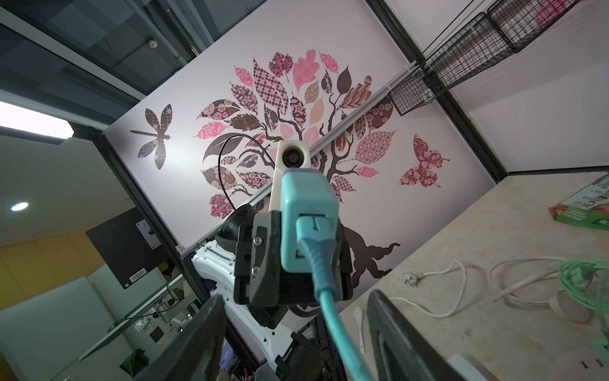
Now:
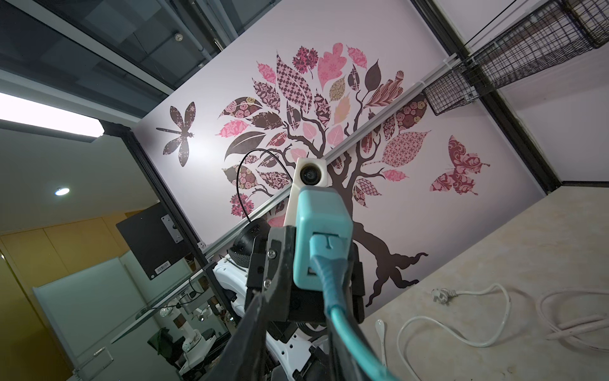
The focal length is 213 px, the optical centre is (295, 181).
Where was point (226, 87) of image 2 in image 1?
[203, 90]
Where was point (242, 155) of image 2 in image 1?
[220, 156]
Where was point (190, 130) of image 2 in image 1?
[167, 133]
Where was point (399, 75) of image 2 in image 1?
[367, 79]
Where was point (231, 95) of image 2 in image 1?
[208, 97]
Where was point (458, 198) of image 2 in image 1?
[424, 191]
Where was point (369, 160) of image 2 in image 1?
[344, 158]
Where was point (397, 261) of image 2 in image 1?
[373, 252]
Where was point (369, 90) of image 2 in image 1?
[341, 93]
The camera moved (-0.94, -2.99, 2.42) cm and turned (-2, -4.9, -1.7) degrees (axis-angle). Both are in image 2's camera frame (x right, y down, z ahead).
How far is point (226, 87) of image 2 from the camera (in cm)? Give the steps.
Match in image 1: (203, 90)
Lens distortion: small, but non-square pixels can throw off triangulation
Depth by eye ≈ 74.2 cm
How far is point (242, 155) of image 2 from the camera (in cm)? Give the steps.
Match in image 1: (220, 156)
Lens distortion: small
With the camera's turn undone = (220, 156) rotated by (2, 4.9, 1.7) degrees = (240, 147)
Disparity in y = 147 − 155 = -8 px, too small to triangulate
Depth by eye ≈ 74.1 cm
